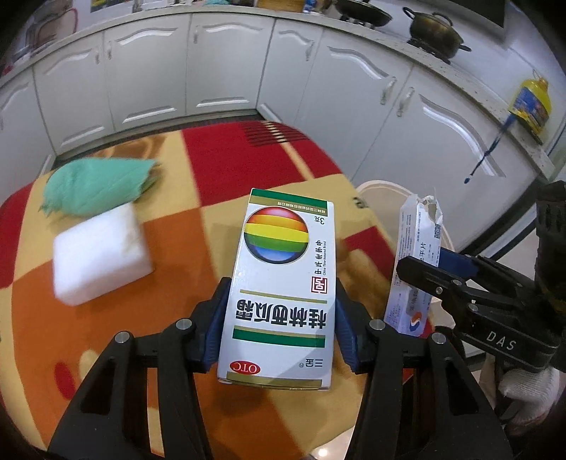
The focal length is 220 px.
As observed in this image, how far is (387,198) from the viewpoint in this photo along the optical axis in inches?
17.22

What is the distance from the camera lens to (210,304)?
89 millimetres

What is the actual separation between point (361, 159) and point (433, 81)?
39.4 cm

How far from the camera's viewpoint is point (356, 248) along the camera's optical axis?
0.685 ft

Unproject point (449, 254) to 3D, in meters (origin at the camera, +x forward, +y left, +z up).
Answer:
(0.148, -0.150, -0.021)

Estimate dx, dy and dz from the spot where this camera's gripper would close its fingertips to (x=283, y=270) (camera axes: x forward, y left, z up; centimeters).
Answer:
(-2.8, -0.2, 1.6)

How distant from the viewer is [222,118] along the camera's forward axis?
123.2 cm

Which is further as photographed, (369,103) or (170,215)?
(369,103)

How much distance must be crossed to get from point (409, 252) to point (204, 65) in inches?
50.72

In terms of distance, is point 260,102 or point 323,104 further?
point 260,102

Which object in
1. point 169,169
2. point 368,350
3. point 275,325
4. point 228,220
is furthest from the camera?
point 169,169

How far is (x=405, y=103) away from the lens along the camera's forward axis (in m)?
0.474

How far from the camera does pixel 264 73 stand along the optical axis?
1.069 m

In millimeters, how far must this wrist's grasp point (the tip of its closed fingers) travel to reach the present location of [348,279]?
85

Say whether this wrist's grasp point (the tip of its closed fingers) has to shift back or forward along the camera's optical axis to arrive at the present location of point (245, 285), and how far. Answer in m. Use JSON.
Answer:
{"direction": "back", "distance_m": 0.034}

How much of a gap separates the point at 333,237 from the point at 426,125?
582 mm

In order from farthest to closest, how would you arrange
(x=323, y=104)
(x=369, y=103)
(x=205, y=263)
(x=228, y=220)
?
(x=323, y=104) → (x=369, y=103) → (x=228, y=220) → (x=205, y=263)

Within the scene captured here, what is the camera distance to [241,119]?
1.259m

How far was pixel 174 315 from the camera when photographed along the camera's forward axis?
5.47 inches

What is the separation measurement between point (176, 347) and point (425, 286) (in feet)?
0.467

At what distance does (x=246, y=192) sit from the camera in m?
0.220

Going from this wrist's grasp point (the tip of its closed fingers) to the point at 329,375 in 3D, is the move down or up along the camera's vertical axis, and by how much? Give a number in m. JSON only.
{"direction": "down", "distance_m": 0.029}

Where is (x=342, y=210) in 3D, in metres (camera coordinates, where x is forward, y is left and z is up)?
(0.236, -0.070, 0.024)

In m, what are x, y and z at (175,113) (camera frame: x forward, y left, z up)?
(1.051, 0.622, 0.701)

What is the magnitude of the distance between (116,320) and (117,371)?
0.108 metres

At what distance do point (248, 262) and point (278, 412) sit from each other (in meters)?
0.113

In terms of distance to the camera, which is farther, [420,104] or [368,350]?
[420,104]
